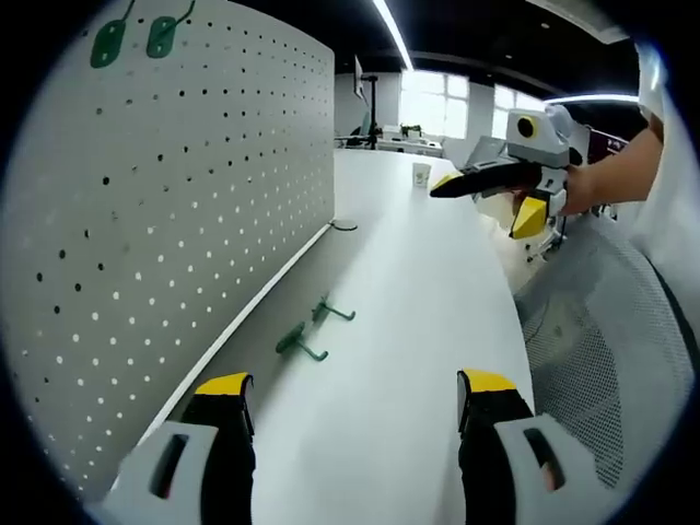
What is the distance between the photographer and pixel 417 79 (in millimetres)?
3920

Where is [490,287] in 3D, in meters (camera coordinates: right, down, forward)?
(0.218, 0.031, 0.323)

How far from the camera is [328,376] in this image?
20.7cm

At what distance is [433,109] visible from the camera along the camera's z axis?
4.218 meters

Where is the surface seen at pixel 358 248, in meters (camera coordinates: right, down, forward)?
(0.008, -0.033, 0.406)

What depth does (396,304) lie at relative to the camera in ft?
0.961

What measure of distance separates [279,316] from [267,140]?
0.708 feet

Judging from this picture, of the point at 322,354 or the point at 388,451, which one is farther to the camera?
the point at 322,354

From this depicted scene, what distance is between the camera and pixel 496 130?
400.8cm

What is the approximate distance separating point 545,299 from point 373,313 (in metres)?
0.250

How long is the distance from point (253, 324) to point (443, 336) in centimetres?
22.8

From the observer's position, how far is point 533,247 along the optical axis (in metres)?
2.133

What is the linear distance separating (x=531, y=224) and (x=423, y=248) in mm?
269

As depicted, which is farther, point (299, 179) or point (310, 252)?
point (310, 252)

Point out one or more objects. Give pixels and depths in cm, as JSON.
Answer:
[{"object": "white table", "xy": [415, 328], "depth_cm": 25.9}, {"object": "pegboard", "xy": [164, 219], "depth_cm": 13.6}]

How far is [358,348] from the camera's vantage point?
23.7cm

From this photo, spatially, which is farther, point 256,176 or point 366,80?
point 366,80

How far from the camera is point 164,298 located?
5.83 inches
